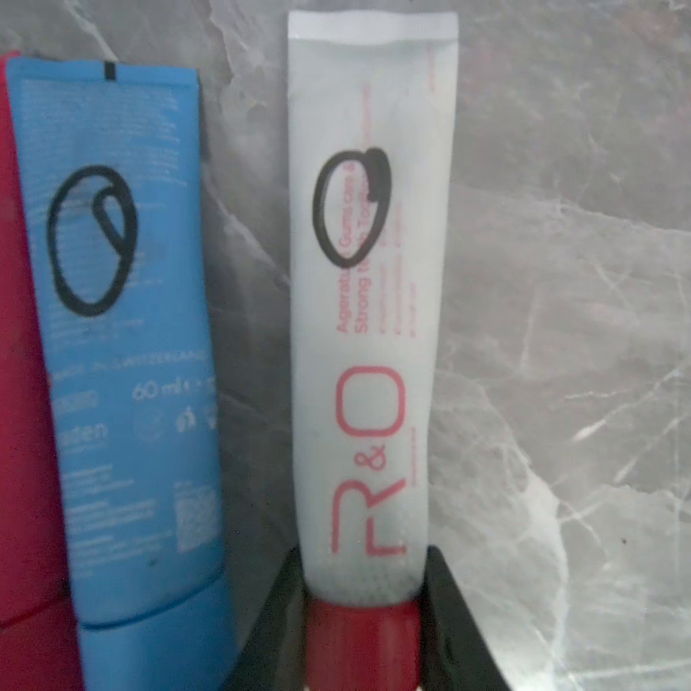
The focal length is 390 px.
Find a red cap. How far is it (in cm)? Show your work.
Position in the image: (361, 641)
Opposite edges: (306, 644), (419, 644)
Apparent size = 419 - 306 = 113 px
True size ≈ 2.4 cm
Distance from the camera = focal length × true size / apparent size = 390 × 2.4 / 113 = 8.3 cm
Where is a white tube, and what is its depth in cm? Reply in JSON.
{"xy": [372, 63], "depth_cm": 10.1}
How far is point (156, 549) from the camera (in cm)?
7.3
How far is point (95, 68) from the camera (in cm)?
10.2
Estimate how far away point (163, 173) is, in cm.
9.3
